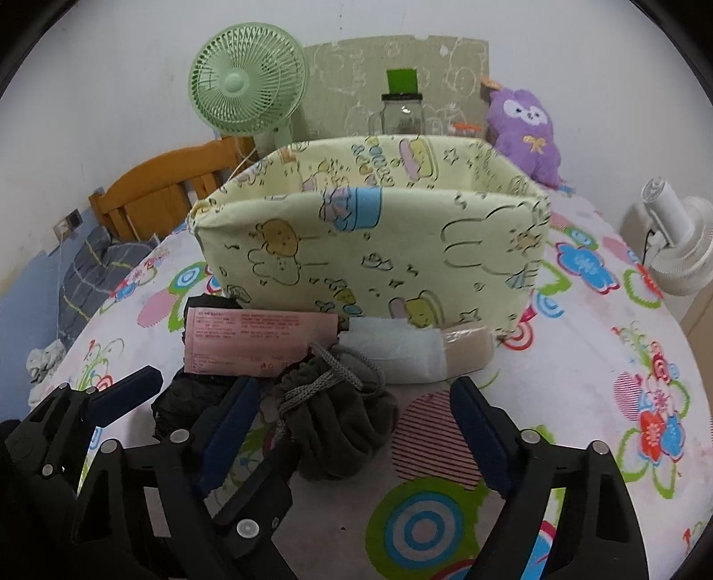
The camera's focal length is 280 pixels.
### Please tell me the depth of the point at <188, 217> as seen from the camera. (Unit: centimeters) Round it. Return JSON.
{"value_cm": 13}

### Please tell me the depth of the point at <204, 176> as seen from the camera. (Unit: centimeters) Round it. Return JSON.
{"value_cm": 63}

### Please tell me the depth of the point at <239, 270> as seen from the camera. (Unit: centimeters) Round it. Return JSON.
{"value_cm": 15}

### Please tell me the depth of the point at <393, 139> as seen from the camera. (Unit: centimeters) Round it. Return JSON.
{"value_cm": 21}

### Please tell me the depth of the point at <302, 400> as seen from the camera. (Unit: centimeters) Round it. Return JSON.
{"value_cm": 11}

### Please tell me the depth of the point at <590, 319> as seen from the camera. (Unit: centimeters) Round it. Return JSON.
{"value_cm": 16}

